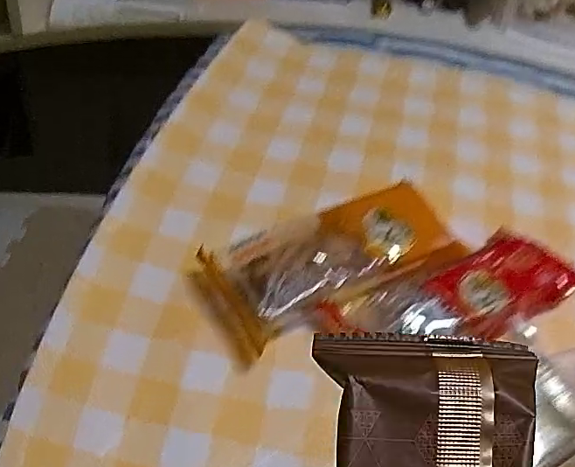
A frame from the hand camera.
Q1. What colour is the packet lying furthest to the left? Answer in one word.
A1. Orange

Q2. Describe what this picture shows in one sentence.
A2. Several shiny wrapped packets, including orange, red and dark brown ones, lie on a yellow-and-white checked cloth.

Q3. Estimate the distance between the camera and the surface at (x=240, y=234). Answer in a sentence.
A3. The picture puts the surface at (x=240, y=234) at a depth of 31.7 cm.

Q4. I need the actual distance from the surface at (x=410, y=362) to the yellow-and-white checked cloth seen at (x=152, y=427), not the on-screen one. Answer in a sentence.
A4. The yellow-and-white checked cloth seen at (x=152, y=427) lies at a distance from the surface at (x=410, y=362) of about 17.0 cm.

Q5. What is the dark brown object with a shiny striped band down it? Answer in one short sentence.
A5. It is a sealed wrapper packet with a crimped top edge.

